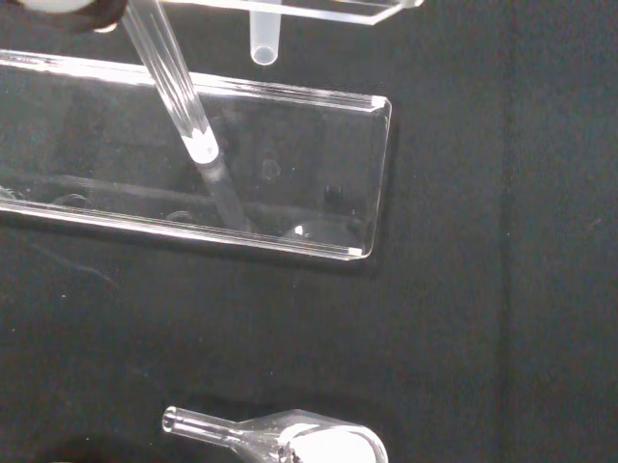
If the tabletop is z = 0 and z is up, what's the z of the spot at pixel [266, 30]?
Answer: 0.127 metres.
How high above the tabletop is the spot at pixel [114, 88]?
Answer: 0.000 metres.
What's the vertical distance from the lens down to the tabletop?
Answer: 0.299 metres.
